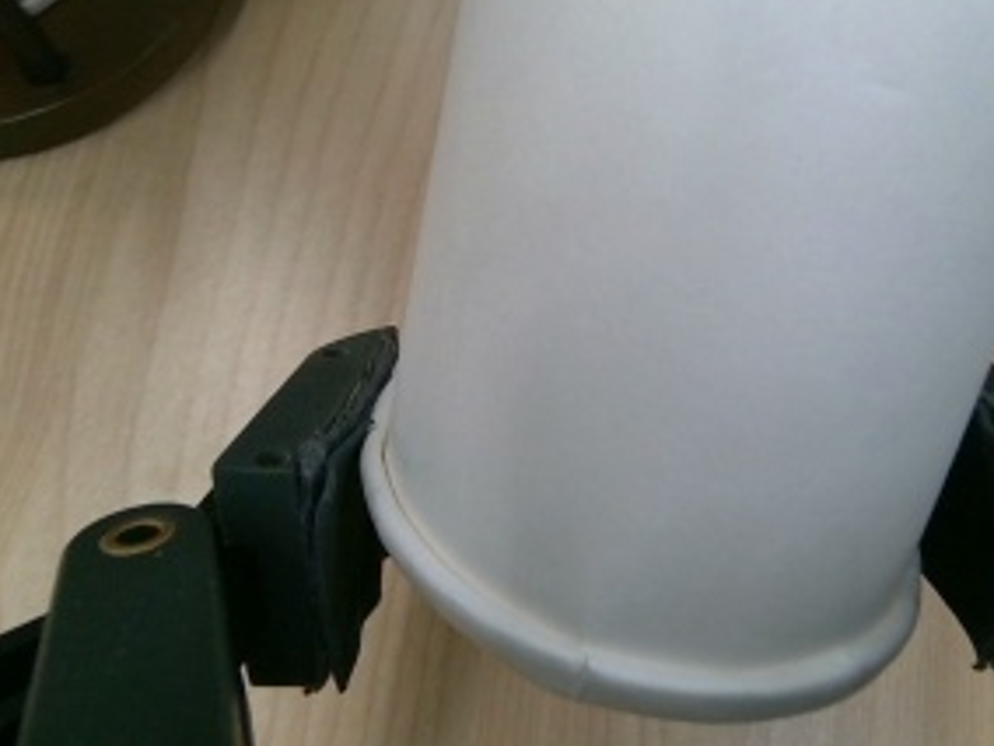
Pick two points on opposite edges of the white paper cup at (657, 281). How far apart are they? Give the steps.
Real size ~ 5.1 cm
Endpoints: (426, 232), (991, 353)
Size in the image = sqrt((991 - 426)**2 + (353 - 232)**2) = 578 px
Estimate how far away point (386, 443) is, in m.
0.081
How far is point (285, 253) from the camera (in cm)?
15.4
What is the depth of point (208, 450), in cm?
14.2
